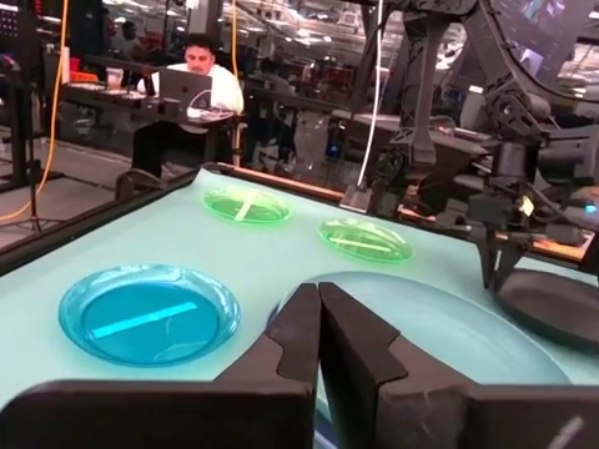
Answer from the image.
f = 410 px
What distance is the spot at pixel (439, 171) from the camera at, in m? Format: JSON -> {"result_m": 1.118}
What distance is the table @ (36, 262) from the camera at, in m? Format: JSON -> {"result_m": 0.402}
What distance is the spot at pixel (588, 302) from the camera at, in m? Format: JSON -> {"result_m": 0.587}
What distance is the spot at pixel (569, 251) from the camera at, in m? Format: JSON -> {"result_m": 0.758}
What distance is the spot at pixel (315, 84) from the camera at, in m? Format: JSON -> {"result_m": 3.413}
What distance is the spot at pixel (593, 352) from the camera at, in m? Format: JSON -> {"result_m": 0.469}
